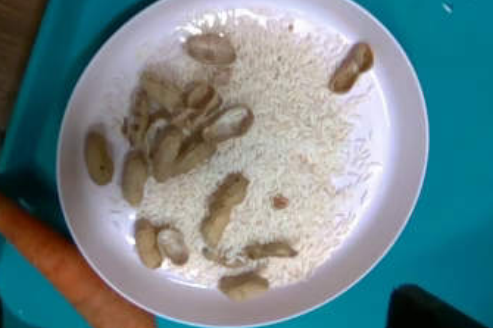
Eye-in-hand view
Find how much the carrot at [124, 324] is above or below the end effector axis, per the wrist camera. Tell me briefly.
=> Roughly 0.124 m down.
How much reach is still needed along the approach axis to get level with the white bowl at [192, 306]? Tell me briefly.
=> Approximately 0.123 m.
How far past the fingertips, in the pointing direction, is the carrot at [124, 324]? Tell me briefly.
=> About 0.107 m along the axis.
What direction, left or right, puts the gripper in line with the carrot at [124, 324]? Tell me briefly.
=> I'd say left.
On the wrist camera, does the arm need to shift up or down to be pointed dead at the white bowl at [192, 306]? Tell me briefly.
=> Head down to aim at the white bowl at [192, 306].
